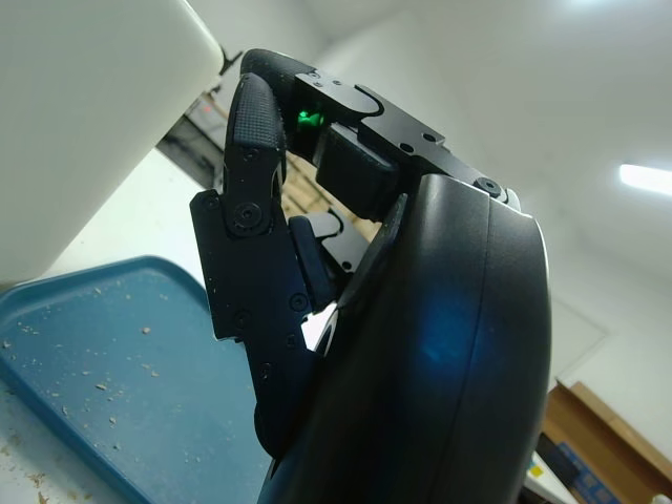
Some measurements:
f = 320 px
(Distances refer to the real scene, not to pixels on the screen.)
Euclidean distance the spot at (49, 121) to the spot at (37, 98): 1 centimetre
pixel of the tray floor: (117, 389)
